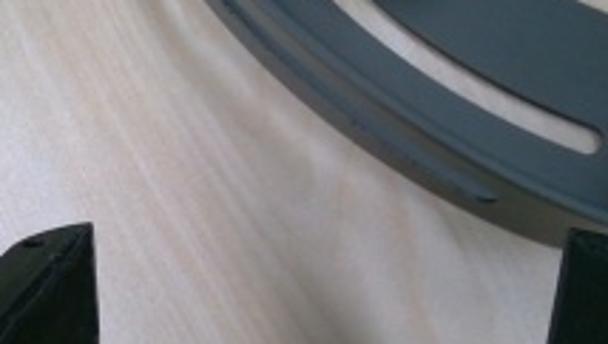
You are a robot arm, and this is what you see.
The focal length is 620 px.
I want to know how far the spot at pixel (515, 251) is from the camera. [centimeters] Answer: The camera is 16.9 centimeters from the spot at pixel (515, 251).
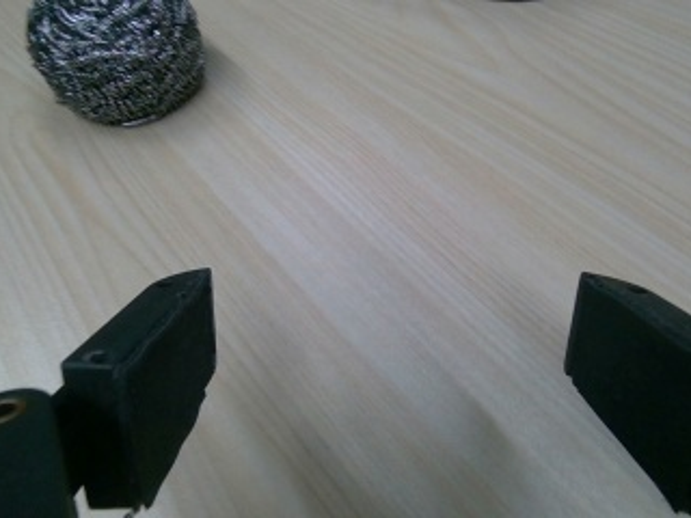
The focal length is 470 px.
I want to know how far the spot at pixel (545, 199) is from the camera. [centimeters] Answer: The camera is 16.2 centimeters from the spot at pixel (545, 199).
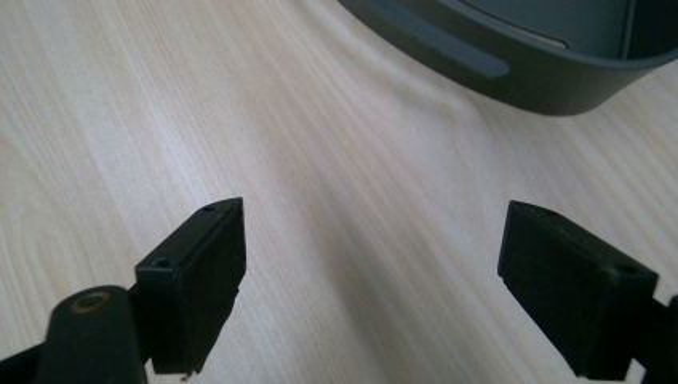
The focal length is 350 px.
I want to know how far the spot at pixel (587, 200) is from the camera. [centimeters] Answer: The camera is 14.3 centimeters from the spot at pixel (587, 200).
